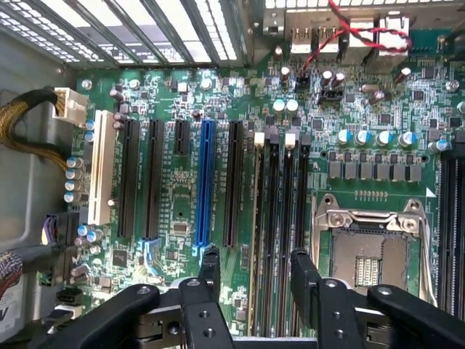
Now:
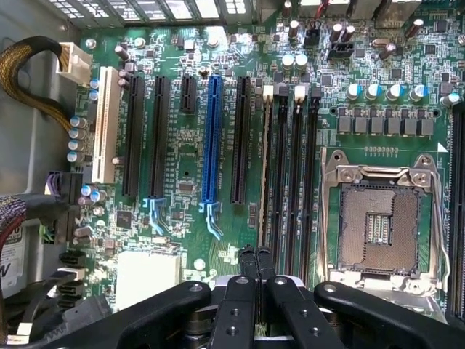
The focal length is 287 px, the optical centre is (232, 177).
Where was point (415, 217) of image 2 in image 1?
[404, 261]
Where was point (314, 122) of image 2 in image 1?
[305, 167]
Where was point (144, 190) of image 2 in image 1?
[139, 231]
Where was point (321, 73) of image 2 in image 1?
[312, 117]
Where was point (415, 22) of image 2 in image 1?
[403, 71]
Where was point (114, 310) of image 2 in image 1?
hidden
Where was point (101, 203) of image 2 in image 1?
[97, 242]
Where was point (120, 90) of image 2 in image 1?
[115, 132]
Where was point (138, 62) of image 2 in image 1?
[133, 104]
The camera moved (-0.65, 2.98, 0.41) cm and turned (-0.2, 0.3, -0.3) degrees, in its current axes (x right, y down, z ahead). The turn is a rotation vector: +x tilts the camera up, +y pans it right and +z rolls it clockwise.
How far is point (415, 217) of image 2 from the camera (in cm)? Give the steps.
In image 1: (404, 261)
Lens distortion: small
Corrected for the turn = (404, 261) rotated by (0.2, -0.3, 0.3) degrees = (401, 261)
Shift in y = 261 - 217 = 44 px
Pixels from centre = 261 - 177 = 84 px
Depth = (focal length * move down - pixels from centre * move ahead) / shift = (287 * 2.98 - 84 * 0.41) / 44 = (855.26 - 34.44) / 44 = 820.82 / 44 = 18.7 cm
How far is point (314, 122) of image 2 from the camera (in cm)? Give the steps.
In image 1: (305, 167)
Lens distortion: small
Corrected for the turn = (305, 167) rotated by (0.2, -0.3, 0.3) degrees = (303, 166)
Shift in y = 166 - 122 = 44 px
Pixels from centre = 166 - 177 = -11 px
Depth = (focal length * move down - pixels from centre * move ahead) / shift = (287 * 2.98 - (-11) * 0.41) / 44 = (855.26 - (-4.51)) / 44 = 859.77 / 44 = 19.5 cm
